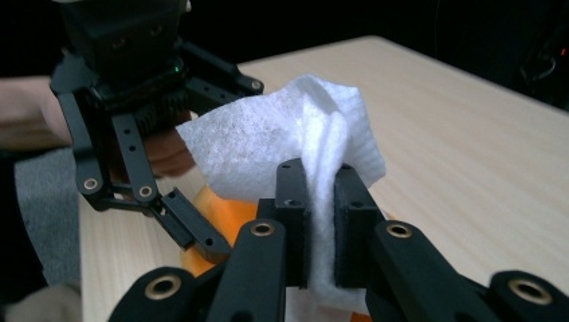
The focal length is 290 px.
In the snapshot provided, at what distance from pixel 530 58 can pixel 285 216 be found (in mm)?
1868

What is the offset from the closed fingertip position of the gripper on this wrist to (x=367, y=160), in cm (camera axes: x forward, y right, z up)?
(0.1, 2.3, 0.7)

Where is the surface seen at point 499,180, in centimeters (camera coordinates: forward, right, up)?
(30.7, 22.9, -2.1)

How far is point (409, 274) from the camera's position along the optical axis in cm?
5.5

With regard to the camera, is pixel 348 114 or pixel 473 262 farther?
pixel 473 262

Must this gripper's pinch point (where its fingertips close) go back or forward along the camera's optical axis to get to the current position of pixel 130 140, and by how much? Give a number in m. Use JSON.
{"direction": "forward", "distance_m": 0.028}

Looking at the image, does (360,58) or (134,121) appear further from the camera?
(360,58)

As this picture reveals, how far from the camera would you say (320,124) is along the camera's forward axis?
10.3 cm

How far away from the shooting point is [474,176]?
0.312m

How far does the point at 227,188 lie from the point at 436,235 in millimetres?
216

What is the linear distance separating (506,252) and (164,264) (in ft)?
0.930

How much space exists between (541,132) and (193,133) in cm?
44.9

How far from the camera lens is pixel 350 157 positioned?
0.104 meters

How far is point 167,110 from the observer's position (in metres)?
0.168

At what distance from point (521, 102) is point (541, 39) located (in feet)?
4.529

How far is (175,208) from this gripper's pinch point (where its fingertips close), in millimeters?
63

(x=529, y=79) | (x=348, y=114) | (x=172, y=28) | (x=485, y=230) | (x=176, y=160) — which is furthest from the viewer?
(x=529, y=79)

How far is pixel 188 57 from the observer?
0.175 meters

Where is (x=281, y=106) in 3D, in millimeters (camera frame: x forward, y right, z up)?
(117, -1, 22)

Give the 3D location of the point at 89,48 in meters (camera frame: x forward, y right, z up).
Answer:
(0.129, -0.087, 0.050)

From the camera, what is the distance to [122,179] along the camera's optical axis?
0.519 ft

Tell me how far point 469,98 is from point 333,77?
0.694 ft

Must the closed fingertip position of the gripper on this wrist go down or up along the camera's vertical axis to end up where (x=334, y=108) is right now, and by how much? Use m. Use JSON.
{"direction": "up", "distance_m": 0.026}

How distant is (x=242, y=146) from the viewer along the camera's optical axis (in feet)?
0.369

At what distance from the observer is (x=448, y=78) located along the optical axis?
0.496 metres

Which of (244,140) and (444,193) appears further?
(444,193)

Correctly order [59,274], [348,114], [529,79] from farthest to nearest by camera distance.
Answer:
[529,79] → [59,274] → [348,114]
